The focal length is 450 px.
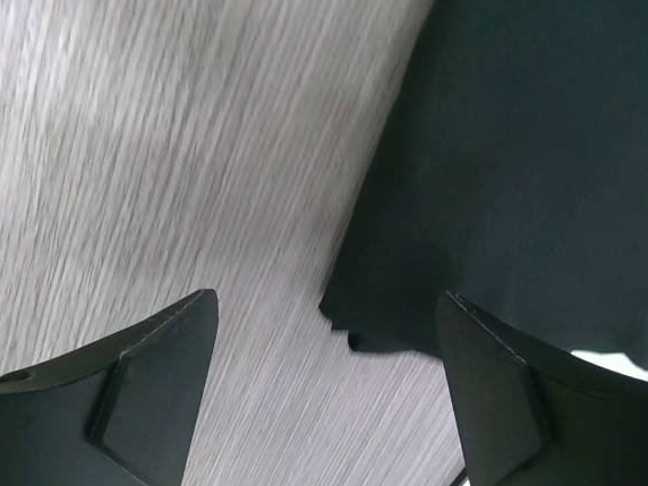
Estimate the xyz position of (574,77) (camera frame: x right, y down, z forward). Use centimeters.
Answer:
(10.0, -6.6, 17.4)

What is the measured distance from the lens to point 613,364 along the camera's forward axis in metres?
0.28

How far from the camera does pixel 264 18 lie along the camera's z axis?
0.495 ft

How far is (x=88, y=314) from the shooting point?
0.17 m

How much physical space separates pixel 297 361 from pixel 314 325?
0.072 ft

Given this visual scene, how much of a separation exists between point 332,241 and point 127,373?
4.75 inches

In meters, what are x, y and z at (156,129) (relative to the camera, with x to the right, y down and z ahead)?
(-0.058, -0.039, 0.155)

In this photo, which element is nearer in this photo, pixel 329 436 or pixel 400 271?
pixel 400 271

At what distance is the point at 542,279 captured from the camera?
0.711 feet

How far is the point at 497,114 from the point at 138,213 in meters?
0.14

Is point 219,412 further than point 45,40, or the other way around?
point 219,412

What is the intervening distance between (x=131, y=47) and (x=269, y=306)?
0.11m

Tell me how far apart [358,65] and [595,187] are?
125 millimetres

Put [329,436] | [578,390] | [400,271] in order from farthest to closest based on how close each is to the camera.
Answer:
[329,436] → [400,271] → [578,390]

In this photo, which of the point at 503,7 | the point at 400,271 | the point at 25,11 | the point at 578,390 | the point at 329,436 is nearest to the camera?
the point at 578,390

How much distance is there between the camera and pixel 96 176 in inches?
6.10

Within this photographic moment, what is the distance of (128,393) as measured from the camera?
0.09 meters

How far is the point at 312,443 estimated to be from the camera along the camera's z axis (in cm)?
24.9

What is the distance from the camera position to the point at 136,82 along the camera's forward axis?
0.15m

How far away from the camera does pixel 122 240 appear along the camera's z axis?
16.7 cm

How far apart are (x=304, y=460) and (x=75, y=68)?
222mm

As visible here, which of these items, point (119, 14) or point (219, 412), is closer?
point (119, 14)

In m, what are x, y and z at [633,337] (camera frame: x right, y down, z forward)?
(0.187, 0.057, 0.260)
